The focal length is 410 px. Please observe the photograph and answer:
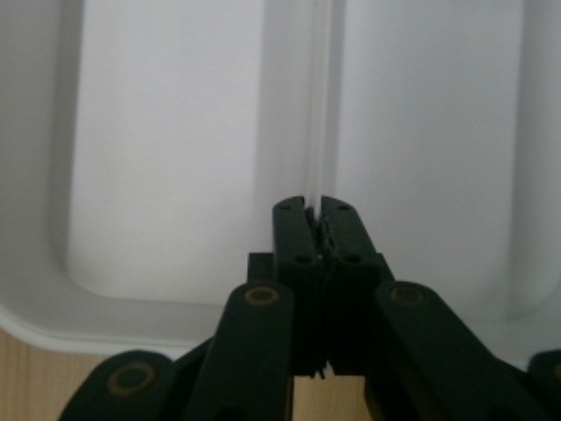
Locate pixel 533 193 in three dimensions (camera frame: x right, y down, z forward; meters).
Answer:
(0.116, -0.008, 0.191)

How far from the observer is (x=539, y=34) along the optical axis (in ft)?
0.64

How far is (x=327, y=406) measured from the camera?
22.0cm

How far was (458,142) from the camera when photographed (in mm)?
192

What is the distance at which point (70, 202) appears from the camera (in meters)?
0.18

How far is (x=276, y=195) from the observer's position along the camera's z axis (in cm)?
18.5

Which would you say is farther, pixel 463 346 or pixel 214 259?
pixel 214 259

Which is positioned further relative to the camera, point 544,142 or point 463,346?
point 544,142

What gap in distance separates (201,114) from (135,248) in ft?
0.22

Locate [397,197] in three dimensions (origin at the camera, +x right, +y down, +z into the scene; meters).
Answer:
(0.053, -0.006, 0.188)

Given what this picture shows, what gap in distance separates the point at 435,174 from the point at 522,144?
44 mm

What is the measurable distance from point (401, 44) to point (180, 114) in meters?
0.11

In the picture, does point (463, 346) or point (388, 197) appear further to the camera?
point (388, 197)

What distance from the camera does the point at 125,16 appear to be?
18.8 centimetres

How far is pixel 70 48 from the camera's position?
0.602 feet

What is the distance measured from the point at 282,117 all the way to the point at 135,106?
0.223ft

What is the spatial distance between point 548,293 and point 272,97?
0.497 feet

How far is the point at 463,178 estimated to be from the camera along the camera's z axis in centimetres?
19.1

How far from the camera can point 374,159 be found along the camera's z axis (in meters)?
0.19

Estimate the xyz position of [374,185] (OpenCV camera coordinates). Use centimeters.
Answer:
(4.3, -1.1, 18.9)
